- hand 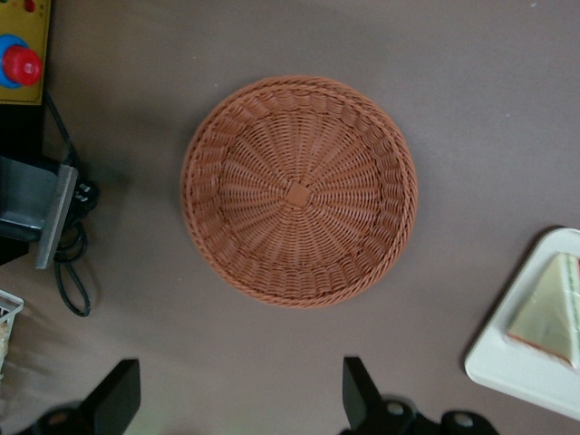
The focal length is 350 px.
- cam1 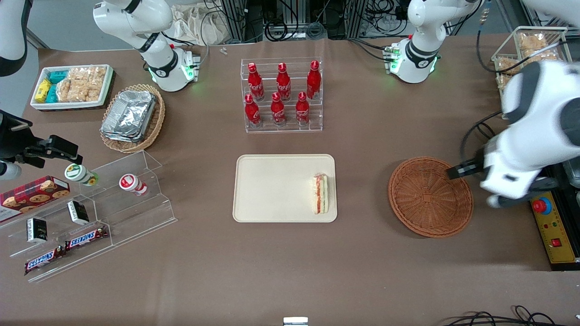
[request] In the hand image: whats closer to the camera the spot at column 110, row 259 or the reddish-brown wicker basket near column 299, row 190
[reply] the reddish-brown wicker basket near column 299, row 190
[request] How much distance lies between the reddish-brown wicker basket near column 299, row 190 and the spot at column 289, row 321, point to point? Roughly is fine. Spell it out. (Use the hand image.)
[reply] eight inches
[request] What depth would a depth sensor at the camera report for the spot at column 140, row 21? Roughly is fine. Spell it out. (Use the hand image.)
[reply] seventeen inches
